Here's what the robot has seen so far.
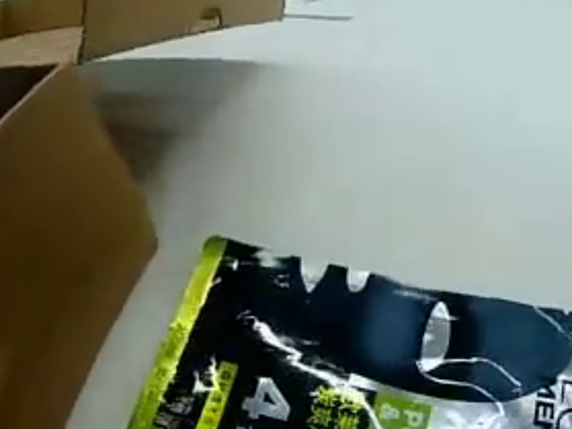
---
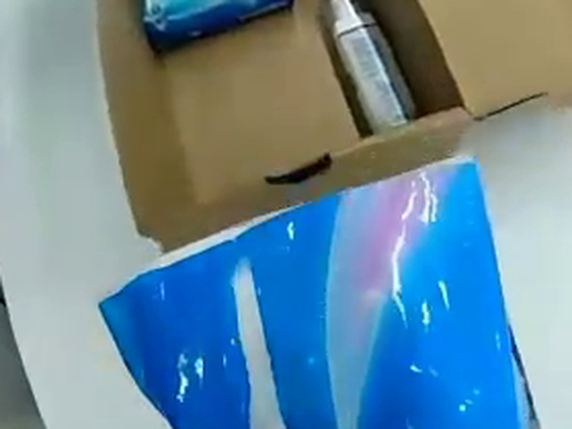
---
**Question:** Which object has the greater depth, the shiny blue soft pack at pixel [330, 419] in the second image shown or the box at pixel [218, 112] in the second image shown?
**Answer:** box

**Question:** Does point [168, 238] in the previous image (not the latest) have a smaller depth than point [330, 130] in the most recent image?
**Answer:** yes

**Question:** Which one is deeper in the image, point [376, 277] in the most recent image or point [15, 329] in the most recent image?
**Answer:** point [15, 329] in the most recent image

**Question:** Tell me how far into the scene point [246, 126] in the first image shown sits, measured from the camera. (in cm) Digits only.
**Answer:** 23

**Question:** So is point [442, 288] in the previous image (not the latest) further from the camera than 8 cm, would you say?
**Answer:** yes

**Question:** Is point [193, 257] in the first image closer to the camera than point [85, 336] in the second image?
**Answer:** yes

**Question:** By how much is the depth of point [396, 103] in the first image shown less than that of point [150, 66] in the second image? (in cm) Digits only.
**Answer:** 4

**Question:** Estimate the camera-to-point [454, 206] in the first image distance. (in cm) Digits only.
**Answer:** 17

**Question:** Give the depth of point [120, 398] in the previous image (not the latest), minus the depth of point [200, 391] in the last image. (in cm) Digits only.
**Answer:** 6

